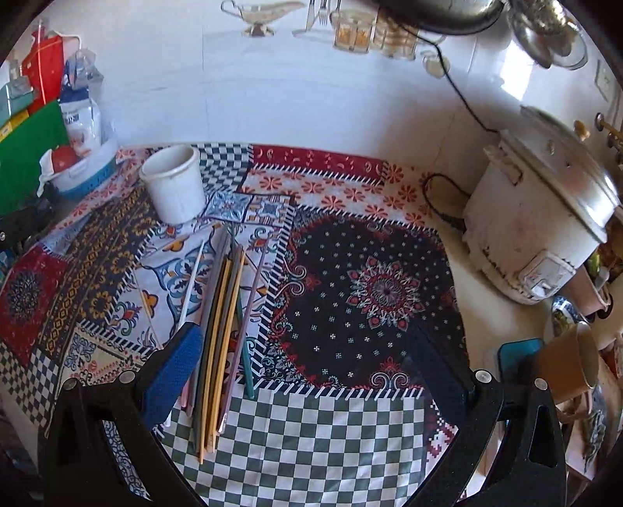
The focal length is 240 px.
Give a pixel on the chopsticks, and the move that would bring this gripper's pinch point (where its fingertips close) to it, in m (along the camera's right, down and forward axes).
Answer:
(226,312), offset (-0.086, 0.023, 0.118)

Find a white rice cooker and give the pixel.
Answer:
[537, 222]

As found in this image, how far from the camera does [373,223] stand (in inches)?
14.25

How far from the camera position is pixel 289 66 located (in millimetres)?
293

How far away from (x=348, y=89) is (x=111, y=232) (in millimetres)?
455

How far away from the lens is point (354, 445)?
0.176 metres

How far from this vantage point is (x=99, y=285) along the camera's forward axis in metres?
0.247

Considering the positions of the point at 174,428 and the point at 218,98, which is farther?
the point at 218,98

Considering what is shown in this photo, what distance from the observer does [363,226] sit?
0.358m

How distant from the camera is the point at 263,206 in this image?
0.358 m

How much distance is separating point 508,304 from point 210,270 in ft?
1.509

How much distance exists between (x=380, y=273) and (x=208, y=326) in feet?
0.727

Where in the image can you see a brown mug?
[569,363]

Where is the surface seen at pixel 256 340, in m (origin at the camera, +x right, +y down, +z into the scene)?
(-0.050, 0.087, 0.239)

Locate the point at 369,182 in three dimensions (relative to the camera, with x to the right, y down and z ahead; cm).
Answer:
(12.4, -14.2, 42.8)

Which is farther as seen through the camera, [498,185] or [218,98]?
[218,98]

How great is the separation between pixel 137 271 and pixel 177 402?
0.180m

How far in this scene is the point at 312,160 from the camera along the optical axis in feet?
1.358

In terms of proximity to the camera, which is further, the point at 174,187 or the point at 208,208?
the point at 208,208

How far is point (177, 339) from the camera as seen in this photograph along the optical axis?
3.60 inches
